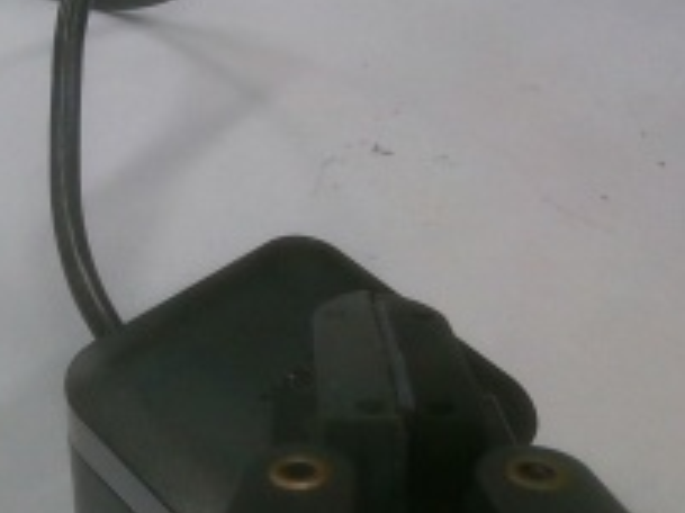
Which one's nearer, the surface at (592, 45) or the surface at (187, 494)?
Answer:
The surface at (187, 494)
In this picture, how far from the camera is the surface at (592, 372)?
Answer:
0.216 metres
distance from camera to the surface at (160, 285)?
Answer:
0.202 metres
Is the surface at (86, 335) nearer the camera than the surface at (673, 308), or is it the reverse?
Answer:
The surface at (86, 335)
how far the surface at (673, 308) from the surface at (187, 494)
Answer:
0.198 metres
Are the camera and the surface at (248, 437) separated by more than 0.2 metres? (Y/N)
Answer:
N
